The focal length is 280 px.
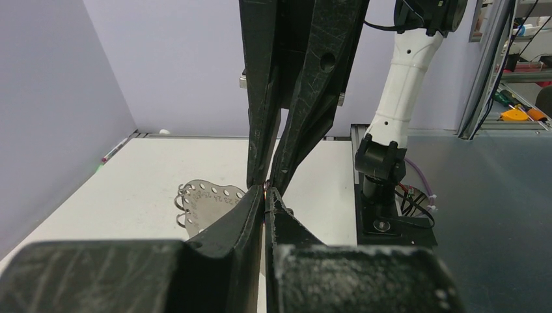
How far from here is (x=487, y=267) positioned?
455mm

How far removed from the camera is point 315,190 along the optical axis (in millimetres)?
644

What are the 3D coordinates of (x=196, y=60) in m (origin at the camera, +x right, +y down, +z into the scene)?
(-0.227, -0.290, 0.816)

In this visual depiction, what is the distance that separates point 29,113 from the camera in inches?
25.62

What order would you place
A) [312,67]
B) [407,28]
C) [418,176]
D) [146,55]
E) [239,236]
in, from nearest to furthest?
[239,236] → [312,67] → [407,28] → [418,176] → [146,55]

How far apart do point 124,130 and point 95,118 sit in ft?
0.400

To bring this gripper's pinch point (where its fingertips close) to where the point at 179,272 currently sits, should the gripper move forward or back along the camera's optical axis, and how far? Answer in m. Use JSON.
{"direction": "back", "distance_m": 0.114}

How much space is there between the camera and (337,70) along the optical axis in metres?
0.159

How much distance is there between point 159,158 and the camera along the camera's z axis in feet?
2.683

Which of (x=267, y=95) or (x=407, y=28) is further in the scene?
(x=407, y=28)

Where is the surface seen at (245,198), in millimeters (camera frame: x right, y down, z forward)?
(-13, 16, 121)

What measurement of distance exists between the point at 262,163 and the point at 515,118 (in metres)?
0.993

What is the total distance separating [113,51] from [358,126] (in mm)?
777

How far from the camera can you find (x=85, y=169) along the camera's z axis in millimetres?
808

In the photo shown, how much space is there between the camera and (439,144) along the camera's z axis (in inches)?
28.97

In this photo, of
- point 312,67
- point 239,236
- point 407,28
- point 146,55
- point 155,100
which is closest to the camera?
point 239,236

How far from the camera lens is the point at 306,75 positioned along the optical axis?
0.149m

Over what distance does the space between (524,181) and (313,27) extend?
2.310 feet

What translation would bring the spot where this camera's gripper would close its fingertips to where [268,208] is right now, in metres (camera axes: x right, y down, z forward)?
(0.003, 0.002, -0.038)

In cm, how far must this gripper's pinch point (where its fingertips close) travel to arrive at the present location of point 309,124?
4.7

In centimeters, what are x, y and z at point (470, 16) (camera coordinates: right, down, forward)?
(44.3, -32.4, 62.9)

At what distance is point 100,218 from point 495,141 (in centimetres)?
99.6

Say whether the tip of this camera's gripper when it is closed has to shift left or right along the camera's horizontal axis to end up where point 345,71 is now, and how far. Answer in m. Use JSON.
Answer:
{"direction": "right", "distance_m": 0.047}

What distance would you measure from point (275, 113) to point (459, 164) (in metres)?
0.664

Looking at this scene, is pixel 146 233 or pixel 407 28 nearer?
pixel 407 28

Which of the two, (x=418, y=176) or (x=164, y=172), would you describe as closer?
(x=418, y=176)

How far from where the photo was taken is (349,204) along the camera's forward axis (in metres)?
0.599
